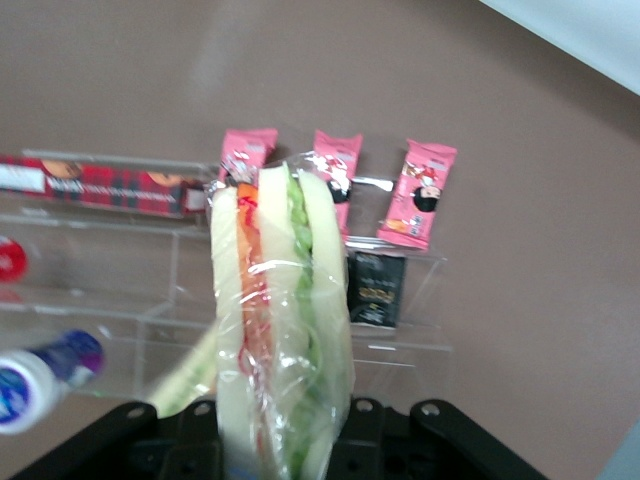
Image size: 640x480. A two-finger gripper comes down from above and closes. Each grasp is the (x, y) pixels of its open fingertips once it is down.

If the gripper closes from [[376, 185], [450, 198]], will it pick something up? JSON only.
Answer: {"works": true}

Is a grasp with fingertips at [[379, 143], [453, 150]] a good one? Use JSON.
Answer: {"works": false, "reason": "off_balance"}

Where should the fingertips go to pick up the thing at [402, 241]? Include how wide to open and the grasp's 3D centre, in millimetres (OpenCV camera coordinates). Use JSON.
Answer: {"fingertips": [[384, 185], [441, 203]], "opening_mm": 70, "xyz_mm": [104, -54, 456]}

